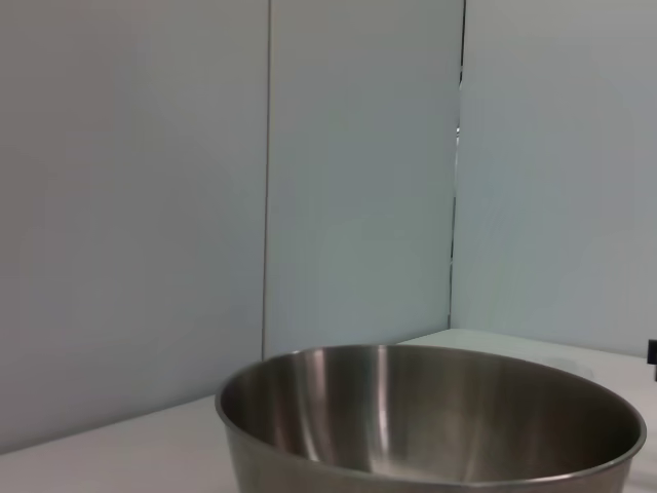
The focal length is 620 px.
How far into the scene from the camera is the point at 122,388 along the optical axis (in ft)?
1.763

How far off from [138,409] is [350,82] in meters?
0.440

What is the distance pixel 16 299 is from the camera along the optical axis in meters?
0.465

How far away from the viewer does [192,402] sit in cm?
59.3

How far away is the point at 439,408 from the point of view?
1.366 feet

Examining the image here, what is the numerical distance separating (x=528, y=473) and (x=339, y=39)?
0.530 m

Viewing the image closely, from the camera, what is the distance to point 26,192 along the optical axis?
0.464 meters

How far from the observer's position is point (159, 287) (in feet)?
1.830

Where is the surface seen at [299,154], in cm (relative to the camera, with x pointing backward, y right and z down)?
(-68.7, -2.5, -10.4)

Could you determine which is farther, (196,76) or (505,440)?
(196,76)

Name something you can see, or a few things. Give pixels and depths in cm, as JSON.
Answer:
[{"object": "bowl", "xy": [432, 421], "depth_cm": 41.4}]

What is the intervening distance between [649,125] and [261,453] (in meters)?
0.711

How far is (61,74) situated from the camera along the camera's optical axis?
18.84 inches

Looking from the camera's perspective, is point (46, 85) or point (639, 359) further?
point (639, 359)

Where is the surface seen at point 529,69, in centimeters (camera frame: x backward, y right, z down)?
(-88.3, 29.0, -25.2)

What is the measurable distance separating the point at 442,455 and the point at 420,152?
0.548 metres

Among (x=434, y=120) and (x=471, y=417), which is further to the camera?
(x=434, y=120)

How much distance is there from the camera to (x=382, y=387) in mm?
420
